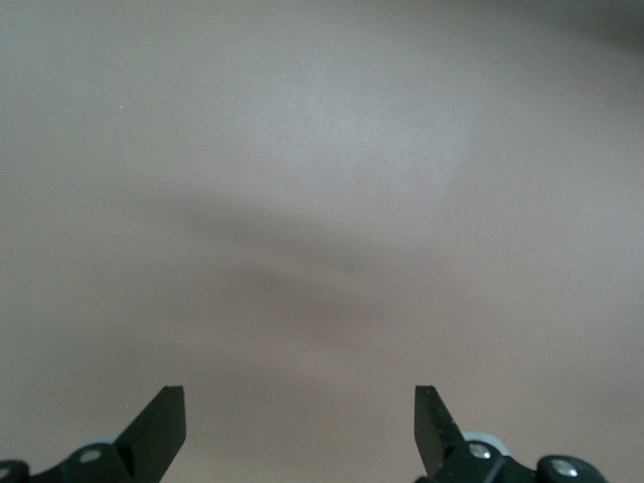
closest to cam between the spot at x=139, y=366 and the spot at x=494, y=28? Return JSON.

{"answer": "spot at x=494, y=28"}

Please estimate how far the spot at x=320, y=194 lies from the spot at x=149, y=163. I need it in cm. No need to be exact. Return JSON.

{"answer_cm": 20}

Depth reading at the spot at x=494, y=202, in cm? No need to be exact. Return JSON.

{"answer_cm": 47}

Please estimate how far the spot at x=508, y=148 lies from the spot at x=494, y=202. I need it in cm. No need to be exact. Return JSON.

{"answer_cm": 6}

